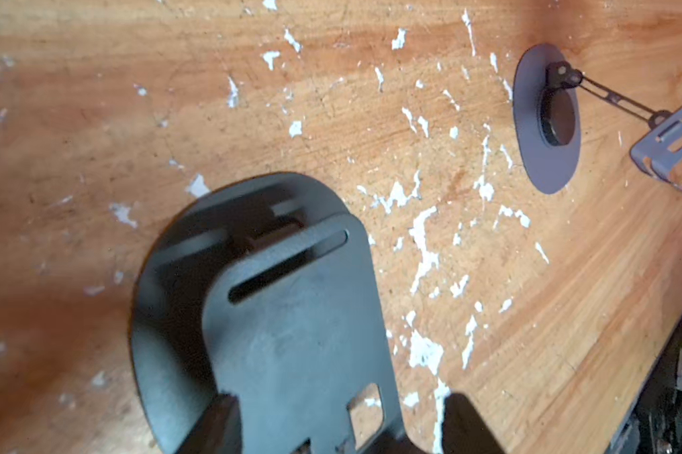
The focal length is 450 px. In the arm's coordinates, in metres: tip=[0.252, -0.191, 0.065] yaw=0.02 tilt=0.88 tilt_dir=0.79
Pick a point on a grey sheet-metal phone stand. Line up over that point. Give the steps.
Grey sheet-metal phone stand: at (256, 300)
Going straight down, the gripper lands at: (264, 377)
Gap right in the image ≈ -0.003 m
Gap up in the image ≈ 0.018 m
Image right, in the arm's axes = (cos(yaw), sin(yaw)) = (cos(0.02), sin(0.02)) = (1.000, 0.020)
Image up, in the arm's axes = (-sin(yaw), cos(yaw)) = (-0.020, 1.000)
Move = gap right · image right + gap up · image up = -0.003 · (1.000, 0.020) + 0.018 · (-0.020, 1.000) = (-0.003, 0.018) m
Target = tip + move = (0.252, -0.191) + (-0.003, 0.018) = (0.249, -0.173) m
Length of the move = √((-0.003)² + 0.018²) = 0.018 m
Lined up to begin with (within 0.02 m)? 0.018 < 0.02, so yes
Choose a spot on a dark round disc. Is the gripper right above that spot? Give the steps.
Dark round disc: at (552, 155)
Going straight down, the gripper lands at: (264, 377)
Gap right in the image ≈ 0.209 m
Gap up in the image ≈ 0.070 m
Image right, in the arm's axes = (cos(yaw), sin(yaw)) = (cos(0.02), sin(0.02)) = (1.000, 0.020)
Image up, in the arm's axes = (-sin(yaw), cos(yaw)) = (-0.020, 1.000)
Move = gap right · image right + gap up · image up = 0.209 · (1.000, 0.020) + 0.070 · (-0.020, 1.000) = (0.208, 0.074) m
Target = tip + move = (0.252, -0.191) + (0.208, 0.074) = (0.460, -0.117) m
Length of the move = √(0.208² + 0.074²) = 0.221 m
Lined up (within 0.02 m)? 0.221 ≥ 0.02, so no
